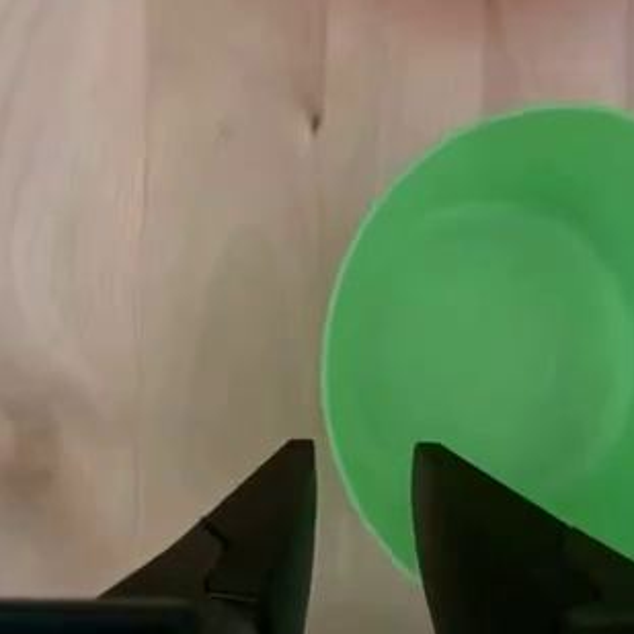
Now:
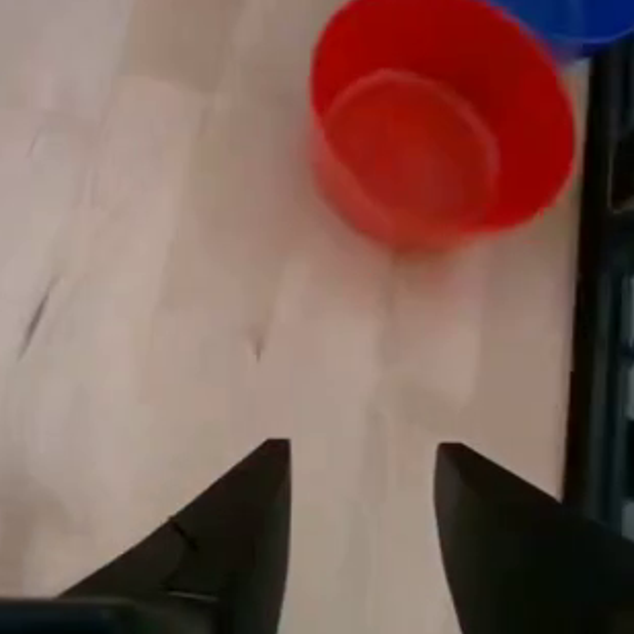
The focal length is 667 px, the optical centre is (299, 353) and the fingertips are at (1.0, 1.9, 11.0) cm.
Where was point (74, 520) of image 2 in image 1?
[102, 409]
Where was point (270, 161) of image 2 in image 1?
out of view
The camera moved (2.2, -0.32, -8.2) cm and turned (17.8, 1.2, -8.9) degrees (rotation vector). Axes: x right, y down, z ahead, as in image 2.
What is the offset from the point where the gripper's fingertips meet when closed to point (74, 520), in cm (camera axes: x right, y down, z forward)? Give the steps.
In image 1: (102, 409)
Lens distortion: small
Corrected for the turn = (102, 409) rotated by (-17.8, -1.2, 8.9) degrees = (48, 595)
Parallax in y = 595 − 520 = 75 px
Pixels from centre = 595 − 353 = 242 px
Depth = (focal length × move down − pixels from centre × move ahead) / parallax = (667 × (-0.32) − 242 × (-8.2)) / 75 = (-213.44 − (-1984.4)) / 75 = 1770.96 / 75 = 23.6 cm
Right of the camera = (x − centre x) × depth / focal length = (74 − 299) × 23.6 / 667 = -8.0 cm
Down from the camera = (y − centre y) × depth / focal length = (520 − 353) × 23.6 / 667 = 5.9 cm
From the fingertips = (right, down, depth) − fingertips = (-8.0, 5.9, 23.6) − (1.0, 1.9, 11.0) = (-9.0, 4.0, 12.6) cm
Would the fingertips close on that exact spot? no
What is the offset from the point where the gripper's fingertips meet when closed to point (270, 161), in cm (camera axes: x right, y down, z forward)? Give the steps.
In image 1: out of view, so can't triangulate
Depth by eye ≈ 30.1 cm
Right of the camera = (x − centre x) × depth / focal length = (270 − 299) × 30.1 / 667 = -1.3 cm
Down from the camera = (y − centre y) × depth / focal length = (161 − 353) × 30.1 / 667 = -8.7 cm
From the fingertips = (right, down, depth) − fingertips = (-1.3, -8.7, 30.1) − (1.0, 1.9, 11.0) = (-2.3, -10.6, 19.1) cm
Would the fingertips close on that exact spot? no
